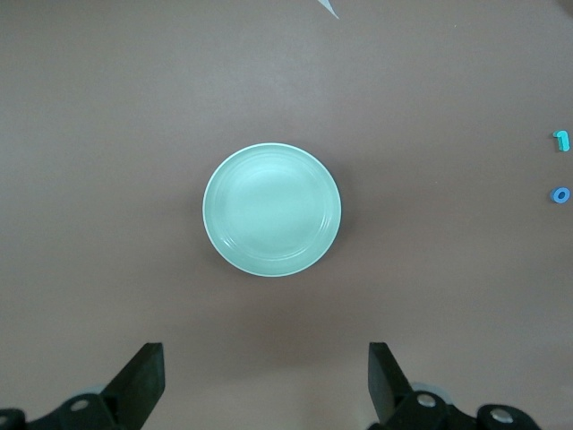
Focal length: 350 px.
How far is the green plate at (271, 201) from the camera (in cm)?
50.3
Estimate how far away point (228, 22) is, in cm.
45.5
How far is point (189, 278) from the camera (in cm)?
54.6
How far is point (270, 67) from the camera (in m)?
0.471
